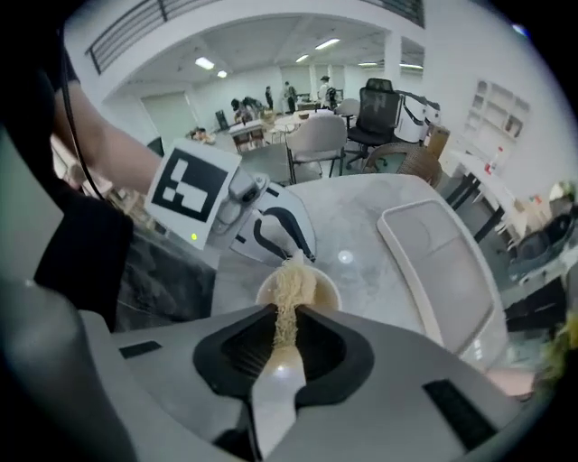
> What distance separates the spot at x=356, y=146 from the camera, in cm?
181.4
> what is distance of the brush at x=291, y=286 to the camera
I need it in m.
0.107
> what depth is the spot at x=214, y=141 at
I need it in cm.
344.9
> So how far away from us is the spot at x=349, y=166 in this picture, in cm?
160.6
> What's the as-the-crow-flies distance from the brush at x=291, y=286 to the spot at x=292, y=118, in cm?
160.0
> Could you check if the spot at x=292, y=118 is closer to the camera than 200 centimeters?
yes
